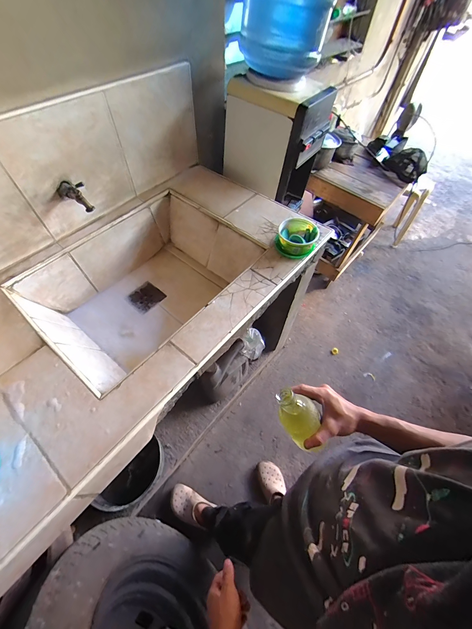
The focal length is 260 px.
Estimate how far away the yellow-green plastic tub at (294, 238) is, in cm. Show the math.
Edges: (274, 238), (318, 237)
Physical size: about 12.8 cm
Size in the image = sqrt((318 - 274)^2 + (238 - 237)^2) = 44 px
Depth = focal length * physical size / size in the image = 260 * 12.8 / 44 = 75.6 cm
